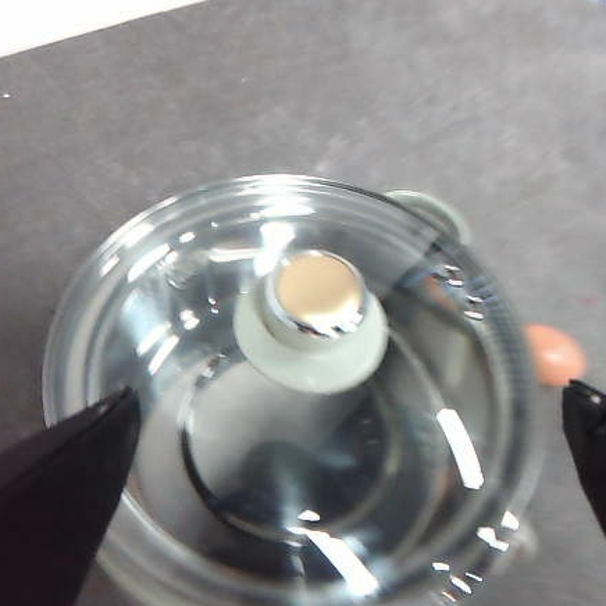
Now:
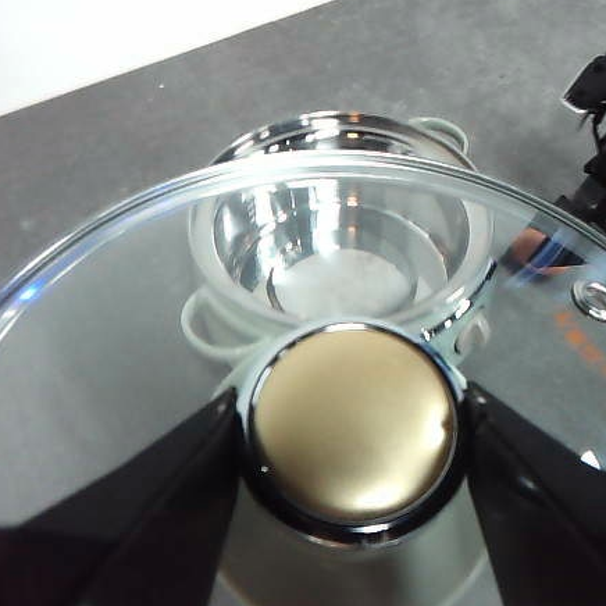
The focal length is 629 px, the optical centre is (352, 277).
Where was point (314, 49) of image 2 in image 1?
[222, 55]
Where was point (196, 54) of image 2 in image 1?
[58, 51]
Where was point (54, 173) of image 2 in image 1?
out of view
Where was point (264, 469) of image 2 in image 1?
moved
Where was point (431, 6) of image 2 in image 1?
[364, 9]
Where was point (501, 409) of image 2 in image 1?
on the gripper
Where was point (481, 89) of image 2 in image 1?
[433, 124]
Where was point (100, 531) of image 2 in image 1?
on the gripper
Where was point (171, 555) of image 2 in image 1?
on the gripper
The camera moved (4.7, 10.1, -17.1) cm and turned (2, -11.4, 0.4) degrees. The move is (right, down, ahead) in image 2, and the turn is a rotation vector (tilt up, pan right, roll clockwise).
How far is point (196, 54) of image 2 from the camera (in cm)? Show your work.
In image 1: (58, 51)
Lens distortion: small
With the camera's turn undone = (58, 51) rotated by (-2, 11.4, -0.4) degrees = (200, 91)
Parallax in y = 91 - 54 = 37 px
Pixels from centre = 91 - 277 = -186 px
Depth = (focal length * move down - pixels from centre * move ahead) / parallax = (629 * 10.1 - (-186) * (-17.1)) / 37 = (6352.9 - 3180.6) / 37 = 3172.3 / 37 = 85.7 cm
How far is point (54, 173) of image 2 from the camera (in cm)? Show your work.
In image 1: out of view, so can't triangulate
Depth by eye ≈ 69.5 cm
